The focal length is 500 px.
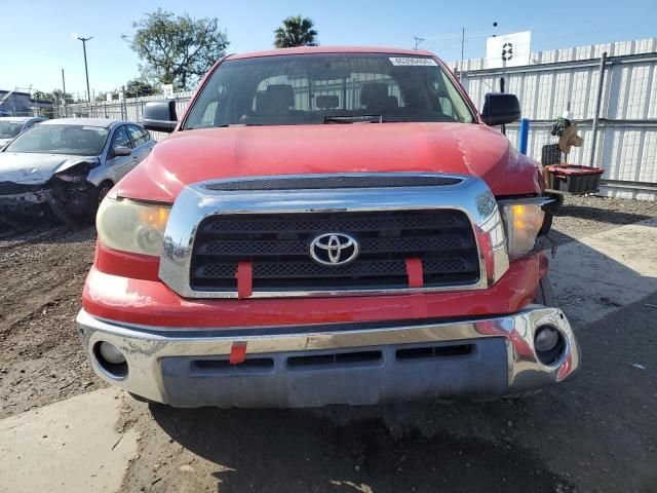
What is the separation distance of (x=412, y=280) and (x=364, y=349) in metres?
0.32

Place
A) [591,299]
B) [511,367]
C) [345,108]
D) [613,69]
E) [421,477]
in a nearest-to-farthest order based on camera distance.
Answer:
[511,367] → [421,477] → [345,108] → [591,299] → [613,69]

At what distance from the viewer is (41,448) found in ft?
8.18

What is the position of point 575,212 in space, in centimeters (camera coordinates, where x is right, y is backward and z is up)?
(434, -873, 60)

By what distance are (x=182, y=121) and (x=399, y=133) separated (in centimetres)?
154

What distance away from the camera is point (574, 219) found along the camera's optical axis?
26.9 ft

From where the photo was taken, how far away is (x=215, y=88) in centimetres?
347

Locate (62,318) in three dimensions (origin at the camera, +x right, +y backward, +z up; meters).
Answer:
(-2.24, -4.18, -0.61)

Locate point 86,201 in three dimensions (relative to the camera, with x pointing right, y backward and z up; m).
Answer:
(-3.60, -7.39, 0.66)

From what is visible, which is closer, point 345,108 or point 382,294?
point 382,294

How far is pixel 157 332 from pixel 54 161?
21.6 feet

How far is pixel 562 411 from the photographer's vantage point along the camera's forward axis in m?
2.75

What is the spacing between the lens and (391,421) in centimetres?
265

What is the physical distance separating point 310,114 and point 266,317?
5.49 ft

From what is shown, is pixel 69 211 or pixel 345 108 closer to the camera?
pixel 345 108

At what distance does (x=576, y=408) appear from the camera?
2.78m

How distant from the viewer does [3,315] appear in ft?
13.9

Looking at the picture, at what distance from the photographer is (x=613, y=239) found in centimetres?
677

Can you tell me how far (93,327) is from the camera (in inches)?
78.0

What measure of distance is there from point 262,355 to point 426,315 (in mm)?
635

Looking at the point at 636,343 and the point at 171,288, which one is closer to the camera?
the point at 171,288

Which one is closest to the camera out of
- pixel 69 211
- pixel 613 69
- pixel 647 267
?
pixel 647 267

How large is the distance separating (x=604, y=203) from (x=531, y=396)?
7.86m
